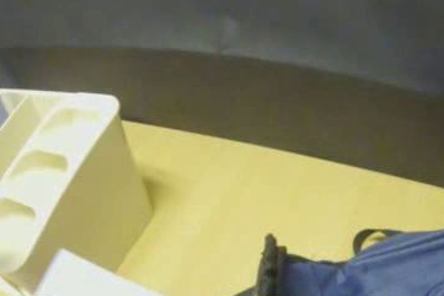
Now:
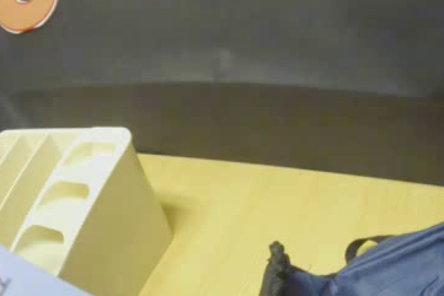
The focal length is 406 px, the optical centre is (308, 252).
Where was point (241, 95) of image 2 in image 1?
[243, 70]
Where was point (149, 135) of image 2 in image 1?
[136, 103]
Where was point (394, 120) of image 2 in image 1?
[403, 115]
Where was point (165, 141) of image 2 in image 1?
[153, 111]
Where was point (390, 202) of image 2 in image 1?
[386, 197]
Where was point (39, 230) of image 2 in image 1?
[9, 203]
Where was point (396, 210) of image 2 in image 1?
[392, 206]
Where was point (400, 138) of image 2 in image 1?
[406, 133]
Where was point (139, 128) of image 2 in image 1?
[127, 96]
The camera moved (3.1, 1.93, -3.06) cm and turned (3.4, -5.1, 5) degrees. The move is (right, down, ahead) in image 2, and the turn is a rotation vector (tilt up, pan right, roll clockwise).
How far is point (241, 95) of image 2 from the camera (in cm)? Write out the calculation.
In image 1: (243, 70)
Lens distortion: too large to triangulate
Depth by eye ≈ 54.7 cm
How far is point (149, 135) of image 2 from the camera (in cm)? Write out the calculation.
In image 1: (136, 103)
Lens distortion: too large to triangulate
Depth by eye ≈ 69.6 cm
